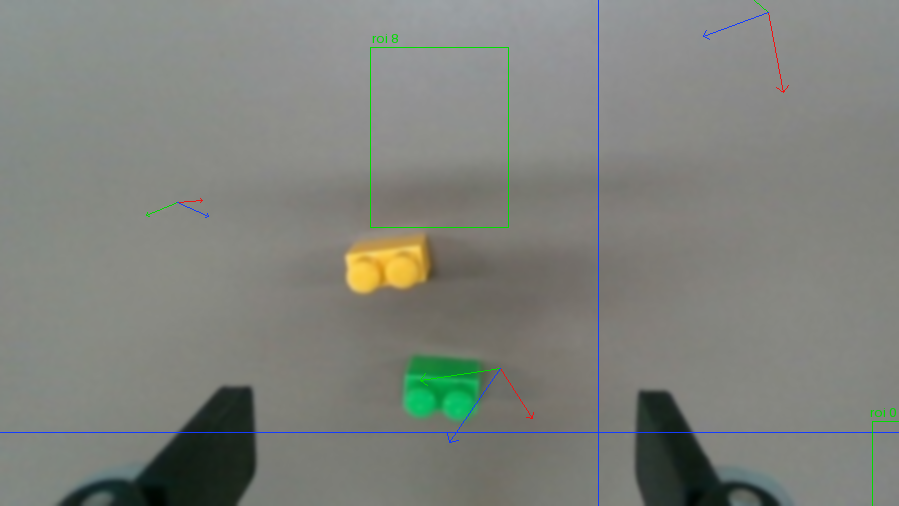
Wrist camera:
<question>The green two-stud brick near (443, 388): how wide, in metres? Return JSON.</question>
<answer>{"value_m": 0.044}</answer>
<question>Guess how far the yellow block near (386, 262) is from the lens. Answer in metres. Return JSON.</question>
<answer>{"value_m": 0.526}</answer>
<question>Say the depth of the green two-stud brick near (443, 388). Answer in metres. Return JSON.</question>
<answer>{"value_m": 0.539}</answer>
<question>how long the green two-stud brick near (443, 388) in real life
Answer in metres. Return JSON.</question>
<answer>{"value_m": 0.063}</answer>
